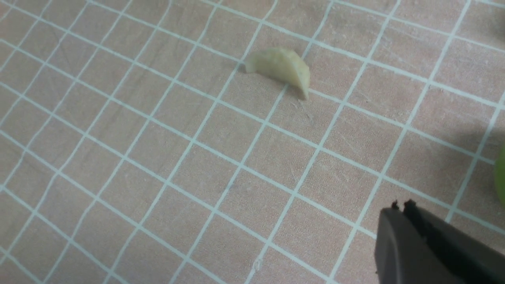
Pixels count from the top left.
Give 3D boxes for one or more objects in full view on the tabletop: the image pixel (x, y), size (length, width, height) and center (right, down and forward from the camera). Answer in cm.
- pale yellow wedge: [284, 65]; [6.2, 2.4, 3.0]; [2.2, -5.9, 28.4] cm

